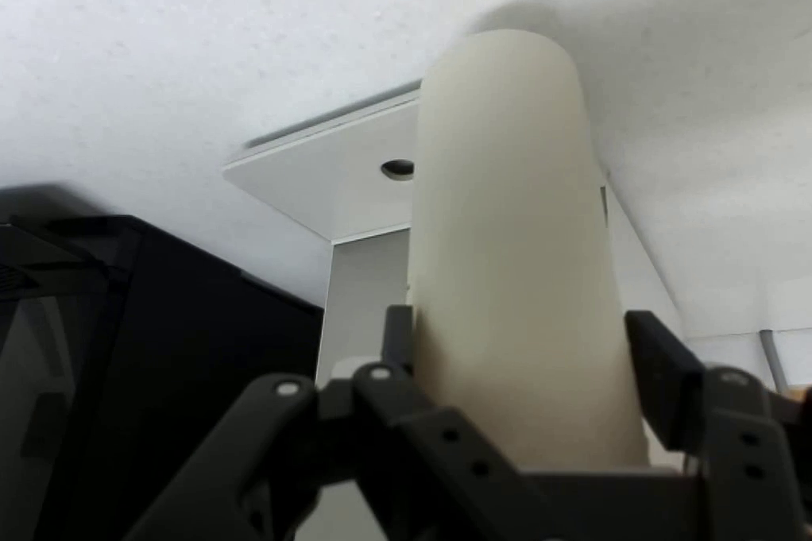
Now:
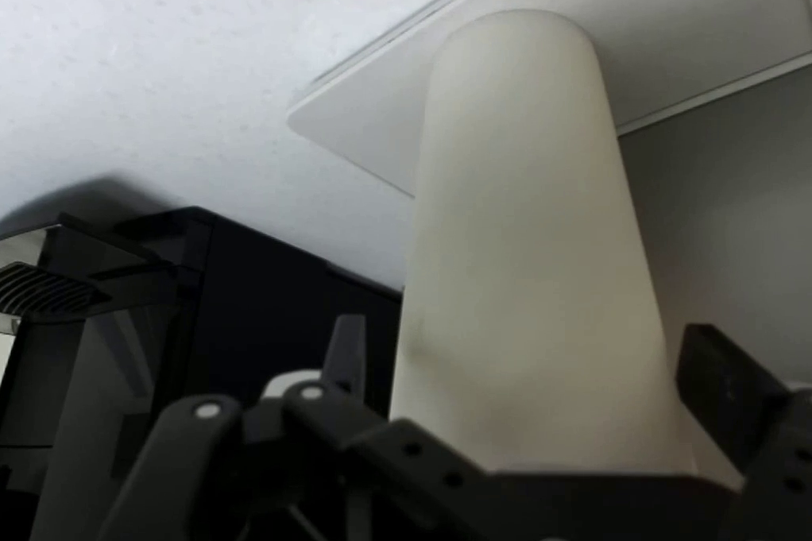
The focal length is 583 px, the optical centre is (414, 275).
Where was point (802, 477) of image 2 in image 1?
on the gripper
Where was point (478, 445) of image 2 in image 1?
hidden
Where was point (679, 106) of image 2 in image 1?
hidden
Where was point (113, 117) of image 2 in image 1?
[70, 142]
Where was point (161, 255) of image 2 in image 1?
[94, 254]
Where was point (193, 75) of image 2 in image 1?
[148, 123]
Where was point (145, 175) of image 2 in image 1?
[88, 186]
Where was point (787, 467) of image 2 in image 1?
on the gripper
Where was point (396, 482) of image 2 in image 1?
on the gripper
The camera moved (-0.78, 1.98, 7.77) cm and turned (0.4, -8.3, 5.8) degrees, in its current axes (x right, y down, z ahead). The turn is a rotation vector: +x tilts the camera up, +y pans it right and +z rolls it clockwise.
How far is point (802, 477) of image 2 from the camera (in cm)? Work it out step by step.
Match in image 1: it moves with the camera, so can't triangulate
Depth by eye ≈ 8.7 cm
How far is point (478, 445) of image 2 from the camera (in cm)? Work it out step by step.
Match in image 1: hidden, so can't triangulate
Depth by eye ≈ 13.5 cm
